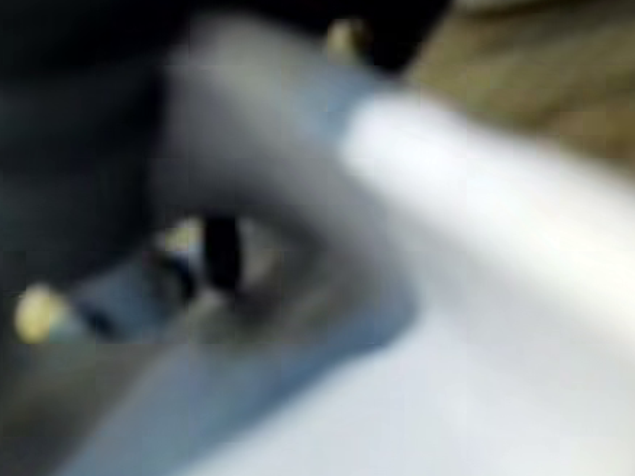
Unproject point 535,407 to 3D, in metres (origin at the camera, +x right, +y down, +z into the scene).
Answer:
(0.045, 0.036, 0.102)

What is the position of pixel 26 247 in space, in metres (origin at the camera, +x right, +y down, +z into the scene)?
(-0.054, 0.002, 0.079)

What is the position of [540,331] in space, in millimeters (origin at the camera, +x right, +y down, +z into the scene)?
(43, 18, 95)

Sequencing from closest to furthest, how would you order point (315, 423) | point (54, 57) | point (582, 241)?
point (54, 57), point (582, 241), point (315, 423)

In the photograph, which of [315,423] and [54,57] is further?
[315,423]

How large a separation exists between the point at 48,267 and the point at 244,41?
2.39 inches

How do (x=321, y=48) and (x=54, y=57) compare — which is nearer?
(x=54, y=57)

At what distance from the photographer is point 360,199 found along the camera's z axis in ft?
0.352

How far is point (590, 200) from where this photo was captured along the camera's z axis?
0.092 metres

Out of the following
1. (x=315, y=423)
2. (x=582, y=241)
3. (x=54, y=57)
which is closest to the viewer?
(x=54, y=57)

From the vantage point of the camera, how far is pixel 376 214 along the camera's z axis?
0.353 ft

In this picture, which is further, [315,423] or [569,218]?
[315,423]

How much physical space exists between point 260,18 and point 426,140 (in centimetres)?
4.2

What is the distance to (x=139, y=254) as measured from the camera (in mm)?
97

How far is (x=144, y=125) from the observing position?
75 mm

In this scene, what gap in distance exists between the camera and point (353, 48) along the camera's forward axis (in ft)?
0.320

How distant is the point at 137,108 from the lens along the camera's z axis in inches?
2.83

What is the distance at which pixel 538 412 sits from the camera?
0.335 ft

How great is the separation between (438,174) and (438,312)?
3.8cm

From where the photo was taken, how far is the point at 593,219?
0.294ft
